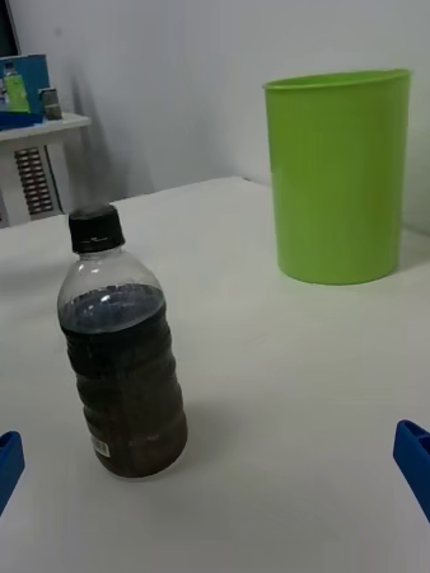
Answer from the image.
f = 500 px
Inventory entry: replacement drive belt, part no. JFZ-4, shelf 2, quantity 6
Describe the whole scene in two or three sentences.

A clear plastic bottle with a black cap, partly filled with dark liquid, stands on a white surface with a lime green bin behind it to the right. Blue gripper fingers show at the left and right edges. In the background at the upper left, a few more items sit on another white surface near a pale wall.

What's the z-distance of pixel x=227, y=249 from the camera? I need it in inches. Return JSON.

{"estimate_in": 28.9}

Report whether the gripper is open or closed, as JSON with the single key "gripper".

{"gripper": "open"}

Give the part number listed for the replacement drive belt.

JFZ-4

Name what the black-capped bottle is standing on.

A white tabletop

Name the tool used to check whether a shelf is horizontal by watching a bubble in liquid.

A spirit level

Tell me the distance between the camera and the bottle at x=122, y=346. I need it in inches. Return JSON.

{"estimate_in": 11.7}

